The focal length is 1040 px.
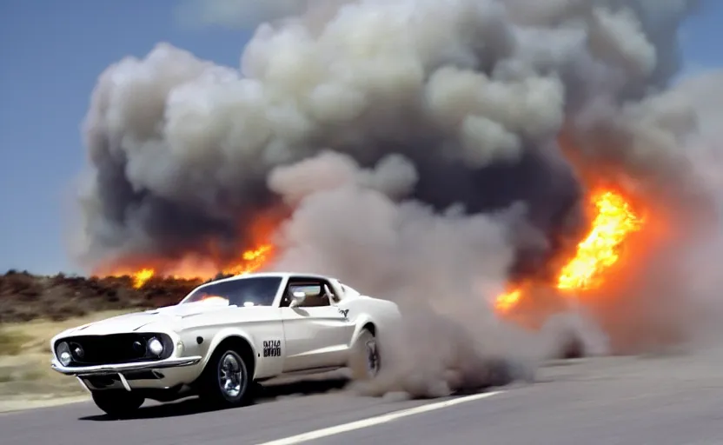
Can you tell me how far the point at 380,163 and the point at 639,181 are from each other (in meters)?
10.8

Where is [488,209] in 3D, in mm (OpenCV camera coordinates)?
(4045, -428, 33031)

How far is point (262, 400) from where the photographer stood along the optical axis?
11.4 m

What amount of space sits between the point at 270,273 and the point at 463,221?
17.6 m

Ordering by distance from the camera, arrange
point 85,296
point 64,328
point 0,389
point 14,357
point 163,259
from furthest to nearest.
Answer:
point 163,259 → point 85,296 → point 64,328 → point 14,357 → point 0,389

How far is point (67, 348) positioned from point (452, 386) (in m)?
4.13

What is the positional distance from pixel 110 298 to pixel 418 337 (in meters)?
19.2

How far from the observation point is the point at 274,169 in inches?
1307

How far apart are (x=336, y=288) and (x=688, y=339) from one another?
9.70 m

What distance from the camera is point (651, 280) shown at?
2816cm

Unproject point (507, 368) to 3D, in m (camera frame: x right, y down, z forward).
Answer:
(1.68, 1.69, 12.02)

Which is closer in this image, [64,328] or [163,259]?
[64,328]

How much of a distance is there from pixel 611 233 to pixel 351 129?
29.0 feet

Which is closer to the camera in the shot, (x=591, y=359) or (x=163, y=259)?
(x=591, y=359)

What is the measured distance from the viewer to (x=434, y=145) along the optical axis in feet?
111

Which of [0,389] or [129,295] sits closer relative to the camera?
[0,389]

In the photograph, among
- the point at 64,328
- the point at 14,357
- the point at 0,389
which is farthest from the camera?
the point at 64,328

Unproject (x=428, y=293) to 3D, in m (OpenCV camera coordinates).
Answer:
(1.19, 1.25, 18.36)

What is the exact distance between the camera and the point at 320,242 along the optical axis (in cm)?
2602

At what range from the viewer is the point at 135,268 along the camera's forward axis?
125 ft

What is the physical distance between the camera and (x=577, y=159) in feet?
123

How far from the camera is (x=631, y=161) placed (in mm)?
37969

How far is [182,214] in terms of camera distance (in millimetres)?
37281
